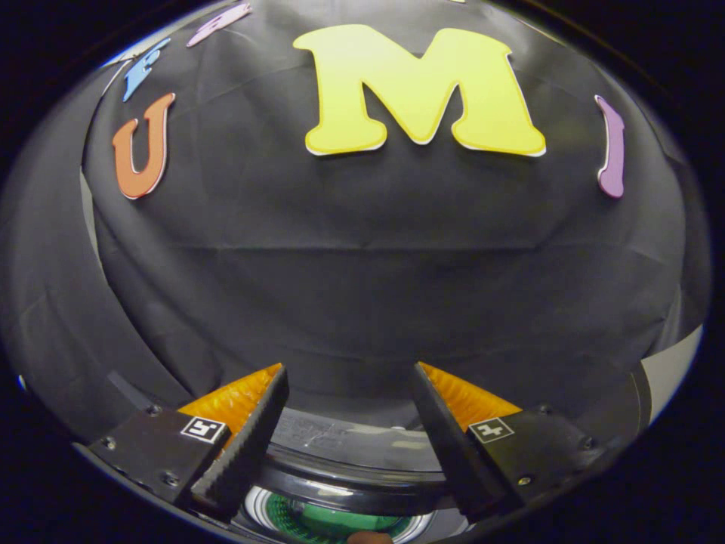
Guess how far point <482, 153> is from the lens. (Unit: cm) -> 24.1 cm
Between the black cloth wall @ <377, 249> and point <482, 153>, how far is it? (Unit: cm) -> 20.7 cm
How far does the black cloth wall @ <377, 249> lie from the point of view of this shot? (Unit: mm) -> 328 mm
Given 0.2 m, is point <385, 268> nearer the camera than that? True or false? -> false
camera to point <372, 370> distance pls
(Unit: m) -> 0.440 m
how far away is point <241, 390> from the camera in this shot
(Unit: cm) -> 10.3 cm
